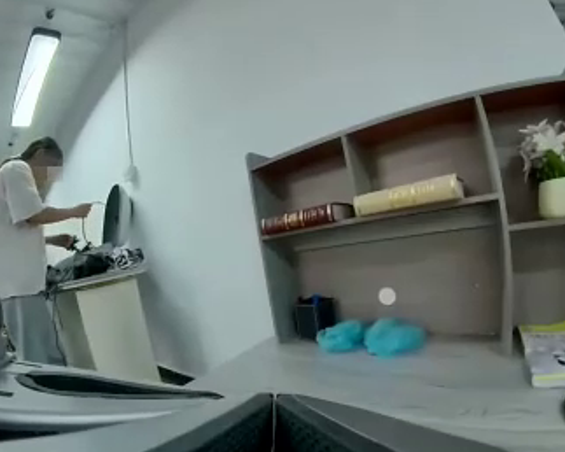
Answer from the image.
In camera coordinates, point column 270, row 34 has a depth of 922 millimetres.
The camera is separated from point column 457, row 317 by 589 millimetres.
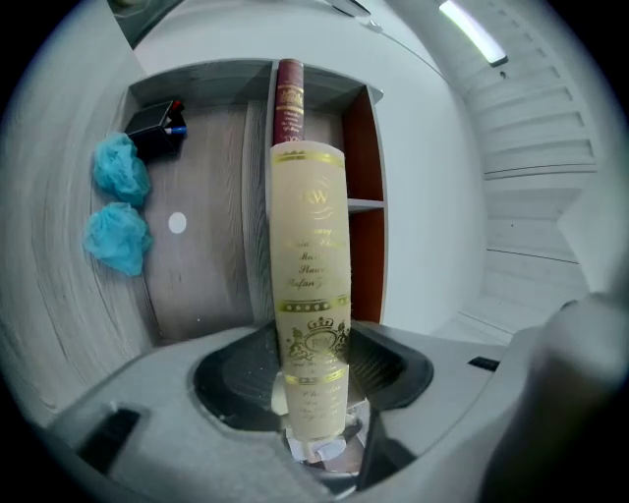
In camera coordinates, point column 187, row 280 has a depth of 283 millimetres.
The camera is separated from point column 437, row 195 by 540 millimetres.
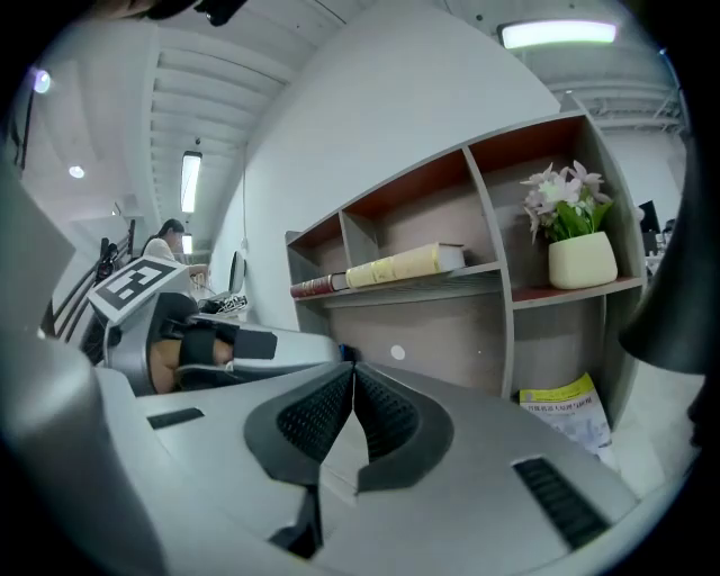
In camera coordinates, point column 439, row 317 has a depth of 413 millimetres.
The camera is separated from point column 487, row 326 by 336 millimetres.
